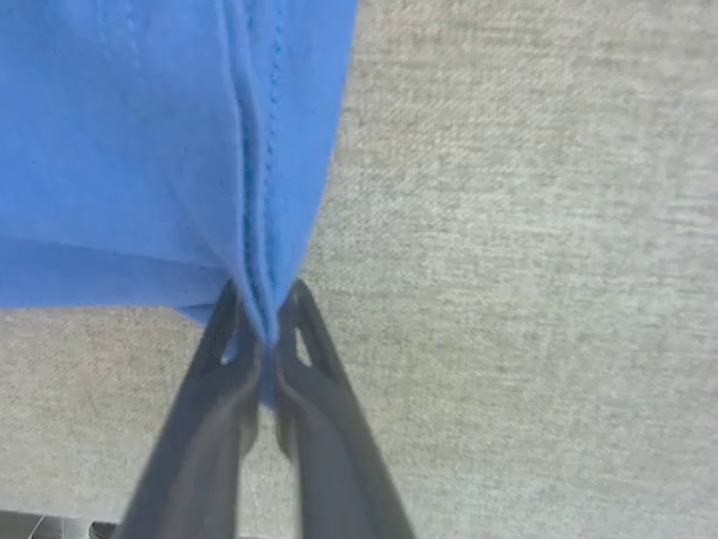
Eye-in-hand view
Camera distance of the point at (525,261) (inches)? Leave out the unit.
4.0
distance camera the point at (416,329)
(in inches) Leave out the unit.
4.2
Any idea how far the point at (525,261) is from the point at (456,260) (inches)? Leave out the unit.
0.4
Determine the distance from the point at (672,148) to the point at (392,106). (in inches) Leave out the unit.
1.7
Compute the depth of the point at (552,65) in camera coordinates. (in inches) Leave out the unit.
3.5
